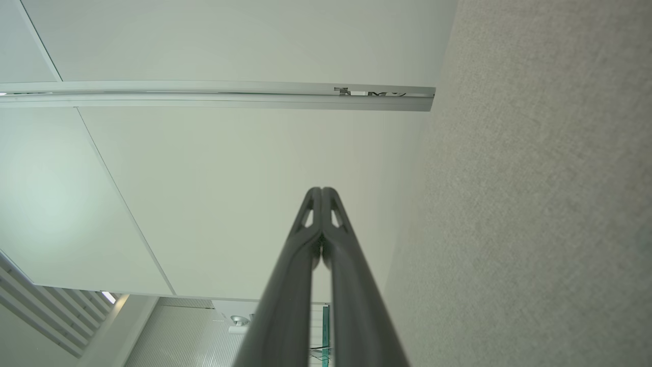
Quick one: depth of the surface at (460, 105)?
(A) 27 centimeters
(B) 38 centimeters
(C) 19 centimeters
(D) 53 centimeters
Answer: (A) 27 centimeters
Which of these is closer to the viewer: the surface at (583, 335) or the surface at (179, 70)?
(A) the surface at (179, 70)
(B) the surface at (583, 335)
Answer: (B) the surface at (583, 335)
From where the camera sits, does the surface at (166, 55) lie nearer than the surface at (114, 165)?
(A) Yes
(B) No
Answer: (A) Yes
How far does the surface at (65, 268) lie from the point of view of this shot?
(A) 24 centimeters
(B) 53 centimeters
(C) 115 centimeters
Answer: (C) 115 centimeters
